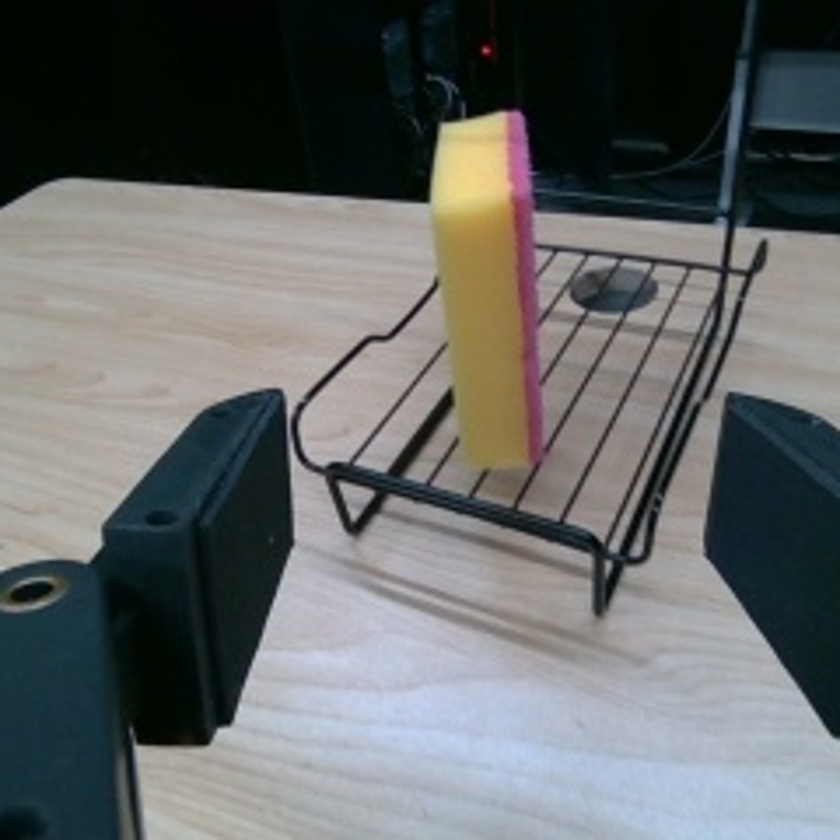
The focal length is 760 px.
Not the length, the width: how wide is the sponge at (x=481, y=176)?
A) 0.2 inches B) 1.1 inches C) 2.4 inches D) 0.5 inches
B
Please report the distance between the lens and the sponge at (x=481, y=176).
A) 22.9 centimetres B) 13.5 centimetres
A
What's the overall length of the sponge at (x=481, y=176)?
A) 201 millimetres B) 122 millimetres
B
